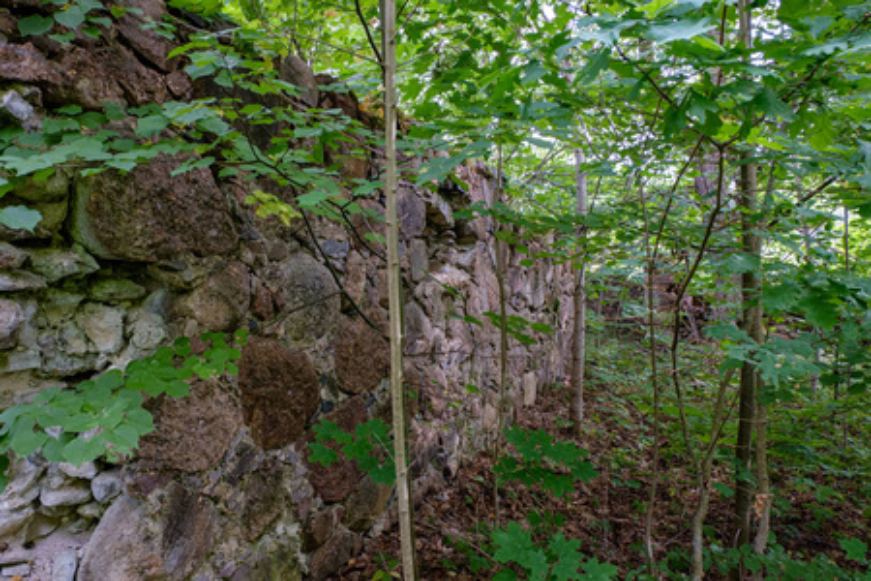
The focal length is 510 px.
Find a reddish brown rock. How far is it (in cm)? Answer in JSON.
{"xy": [151, 214], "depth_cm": 168.2}
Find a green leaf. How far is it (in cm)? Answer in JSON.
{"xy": [680, 30], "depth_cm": 112.0}
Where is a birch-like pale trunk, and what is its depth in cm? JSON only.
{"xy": [579, 301], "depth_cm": 448.9}
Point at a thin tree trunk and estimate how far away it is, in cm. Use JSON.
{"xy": [755, 334], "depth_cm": 238.8}
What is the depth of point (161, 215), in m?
1.71
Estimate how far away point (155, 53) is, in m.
1.75
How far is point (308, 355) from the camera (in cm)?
230.4
